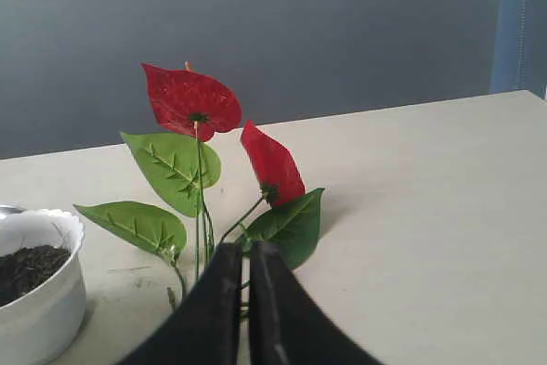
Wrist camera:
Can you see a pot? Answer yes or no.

yes

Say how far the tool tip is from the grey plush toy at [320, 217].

grey plush toy not found

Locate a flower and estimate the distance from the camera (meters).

[197, 102], 0.454 m

